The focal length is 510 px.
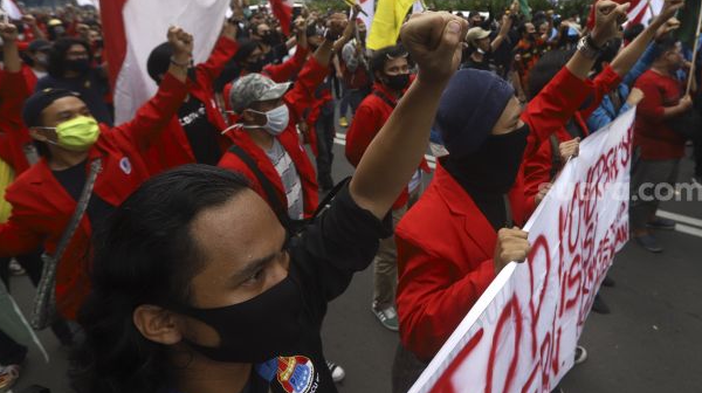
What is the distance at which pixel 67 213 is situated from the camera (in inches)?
93.8

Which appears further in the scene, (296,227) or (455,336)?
(296,227)

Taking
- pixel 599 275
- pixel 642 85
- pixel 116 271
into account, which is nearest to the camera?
pixel 116 271

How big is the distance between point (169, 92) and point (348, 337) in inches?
75.2

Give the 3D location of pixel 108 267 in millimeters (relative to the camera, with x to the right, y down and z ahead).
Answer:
(-478, 139, 999)

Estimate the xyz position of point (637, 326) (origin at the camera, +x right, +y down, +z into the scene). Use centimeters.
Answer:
(183, 84, 330)

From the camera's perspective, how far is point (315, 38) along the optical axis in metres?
6.07

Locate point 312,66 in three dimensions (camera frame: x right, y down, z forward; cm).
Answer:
(-27, -92, 356)

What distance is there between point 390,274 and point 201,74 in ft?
6.52

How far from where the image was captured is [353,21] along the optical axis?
4113 mm

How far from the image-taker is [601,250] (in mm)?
2444

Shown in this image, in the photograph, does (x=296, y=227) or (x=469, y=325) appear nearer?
(x=469, y=325)

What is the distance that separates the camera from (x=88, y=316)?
1.04 metres

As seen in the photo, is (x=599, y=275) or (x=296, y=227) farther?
(x=599, y=275)

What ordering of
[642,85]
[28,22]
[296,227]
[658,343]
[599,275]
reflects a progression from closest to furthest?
[296,227] → [599,275] → [658,343] → [642,85] → [28,22]

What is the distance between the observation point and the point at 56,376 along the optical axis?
3187 millimetres

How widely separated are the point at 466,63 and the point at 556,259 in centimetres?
573

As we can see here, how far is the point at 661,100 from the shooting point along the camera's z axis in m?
4.07

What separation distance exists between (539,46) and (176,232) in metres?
9.05

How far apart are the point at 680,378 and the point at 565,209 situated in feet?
5.75

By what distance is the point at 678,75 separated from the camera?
4.84 metres

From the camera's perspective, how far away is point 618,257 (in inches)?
163

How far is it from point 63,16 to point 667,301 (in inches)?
796
